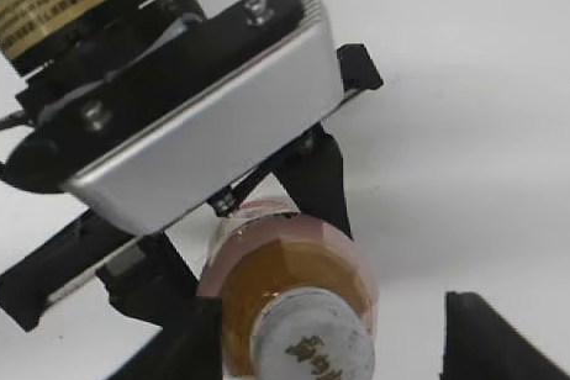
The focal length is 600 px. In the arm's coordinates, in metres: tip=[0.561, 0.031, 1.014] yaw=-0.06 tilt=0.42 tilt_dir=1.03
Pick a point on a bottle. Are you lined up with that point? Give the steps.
Bottle: pixel (259, 274)
Spot straight below the gripper: (335, 338)
Offset right in the picture ≈ -0.012 m
Offset up in the picture ≈ 0.008 m
Picture right, in the arm's axes = (cos(yaw), sin(yaw)) = (cos(-0.06), sin(-0.06)) = (0.998, -0.060)
Picture up, in the arm's axes = (-sin(yaw), cos(yaw)) = (0.060, 0.998)
Move = offset right · picture right + offset up · picture up = -0.012 · (0.998, -0.060) + 0.008 · (0.060, 0.998) = (-0.011, 0.009) m
New position = tip + move = (0.561, 0.031) + (-0.011, 0.009) = (0.550, 0.040) m
Length of the move = √((-0.011)² + 0.009²) = 0.014 m
Lined up (within 0.02 m)? 0.014 < 0.02, so yes
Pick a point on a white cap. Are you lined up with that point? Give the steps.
White cap: pixel (313, 357)
Spot straight below the gripper: (335, 338)
Offset right in the picture ≈ -0.004 m
Offset up in the picture ≈ -0.003 m
Picture right, in the arm's axes = (cos(yaw), sin(yaw)) = (cos(-0.06), sin(-0.06)) = (0.998, -0.060)
Picture up, in the arm's axes = (-sin(yaw), cos(yaw)) = (0.060, 0.998)
Move = offset right · picture right + offset up · picture up = -0.004 · (0.998, -0.060) + (-0.003) · (0.060, 0.998) = (-0.004, -0.003) m
New position = tip + move = (0.561, 0.031) + (-0.004, -0.003) = (0.557, 0.028) m
Length of the move = √((-0.004)² + (-0.003)²) = 0.005 m
Lined up (within 0.02 m)? 0.005 < 0.02, so yes
